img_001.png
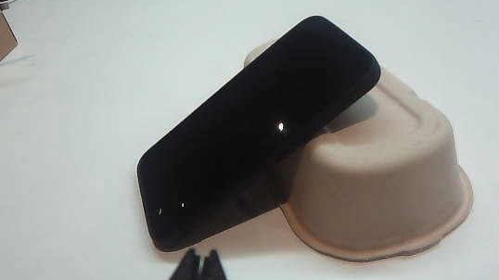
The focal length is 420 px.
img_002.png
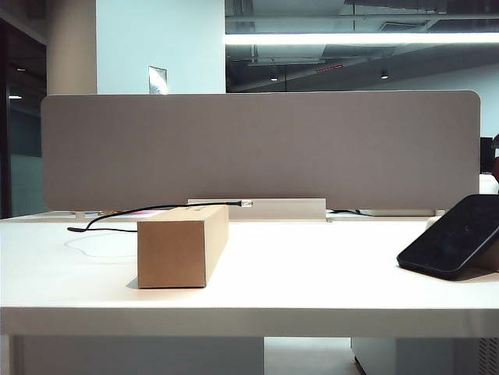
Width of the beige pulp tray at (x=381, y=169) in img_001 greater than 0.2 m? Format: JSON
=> {"estimate": false}
